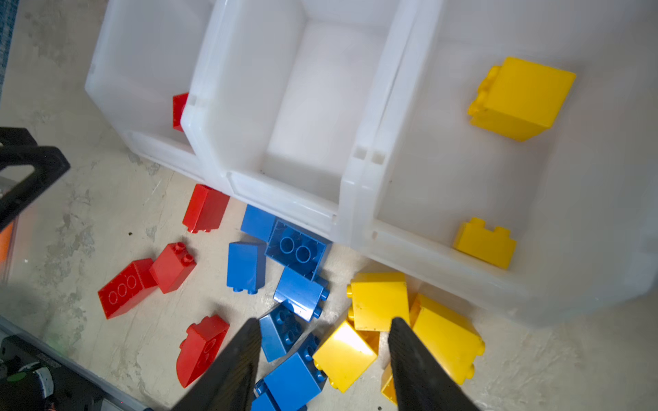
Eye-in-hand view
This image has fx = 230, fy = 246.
If this photo were rotated 180 degrees, which would then sit nearer the top edge, the yellow block located at (515, 107) or the blue brick located at (245, 276)?
a: the blue brick
b: the yellow block
=> a
Relative to the yellow block located at (515, 107), does the blue brick located at (245, 276) belong to the background or the foreground of the shot?
a: the background
b: the foreground
=> a
If the camera had to dodge the yellow block located at (515, 107), which way should it dodge, right or left?
a: right
b: left
=> b
If a photographer sorted just the yellow block located at (515, 107) and the blue brick located at (245, 276) into near and far layers, would the yellow block located at (515, 107) go in the background or the foreground?
a: the background
b: the foreground
=> b
If a divider were set up midway between the yellow block located at (515, 107) and the red lego located at (199, 347), which compartment would the red lego located at (199, 347) end up in, from the camera's view: left or right?
a: left
b: right
=> a
Assuming x increases rightward, does the red lego located at (199, 347) have a larger x-coordinate than the image's centre pixel?
a: no
b: yes
=> a
